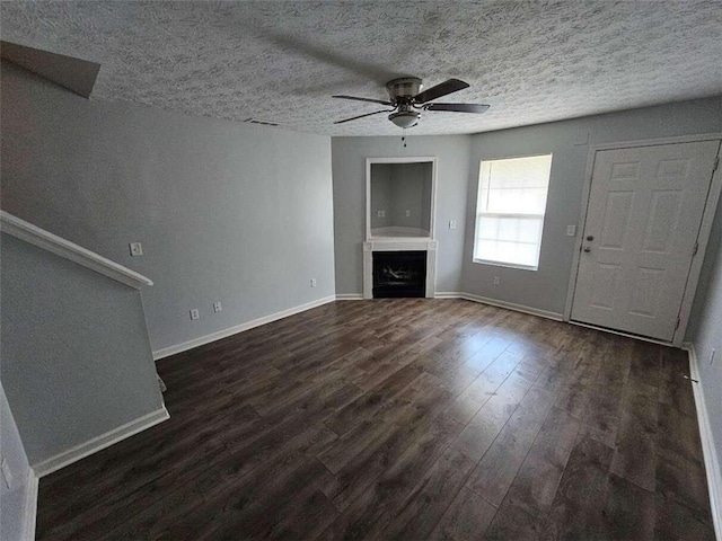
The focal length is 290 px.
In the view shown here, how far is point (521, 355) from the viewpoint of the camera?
2.89 m

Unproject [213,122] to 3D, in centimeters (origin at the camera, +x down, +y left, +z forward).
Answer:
(-153, 152, 300)

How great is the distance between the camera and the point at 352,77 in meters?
2.05

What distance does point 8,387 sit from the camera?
60.5 inches

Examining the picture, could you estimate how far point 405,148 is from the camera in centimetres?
420

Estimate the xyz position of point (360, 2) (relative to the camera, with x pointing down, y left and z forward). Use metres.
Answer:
(-1.16, 0.00, 1.26)

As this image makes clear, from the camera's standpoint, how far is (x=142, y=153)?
2.63 m

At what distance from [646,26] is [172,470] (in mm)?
3493

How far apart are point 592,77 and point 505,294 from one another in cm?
273

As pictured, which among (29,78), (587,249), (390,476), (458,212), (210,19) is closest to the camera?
(210,19)

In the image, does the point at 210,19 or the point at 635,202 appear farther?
the point at 635,202

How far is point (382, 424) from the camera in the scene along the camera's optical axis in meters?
2.04

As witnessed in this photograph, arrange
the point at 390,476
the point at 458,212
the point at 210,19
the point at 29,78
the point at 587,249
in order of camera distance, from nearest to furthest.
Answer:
1. the point at 210,19
2. the point at 390,476
3. the point at 29,78
4. the point at 587,249
5. the point at 458,212

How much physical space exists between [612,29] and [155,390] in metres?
3.48

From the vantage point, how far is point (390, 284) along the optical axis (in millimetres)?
4695

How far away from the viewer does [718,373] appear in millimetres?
1930

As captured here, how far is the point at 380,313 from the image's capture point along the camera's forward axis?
4031mm

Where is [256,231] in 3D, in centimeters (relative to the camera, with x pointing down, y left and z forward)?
(-47, 126, 351)

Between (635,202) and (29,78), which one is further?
(635,202)

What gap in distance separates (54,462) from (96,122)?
246 centimetres

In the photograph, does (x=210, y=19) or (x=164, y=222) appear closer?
(x=210, y=19)

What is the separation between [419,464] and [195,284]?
107 inches

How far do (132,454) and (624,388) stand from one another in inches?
143
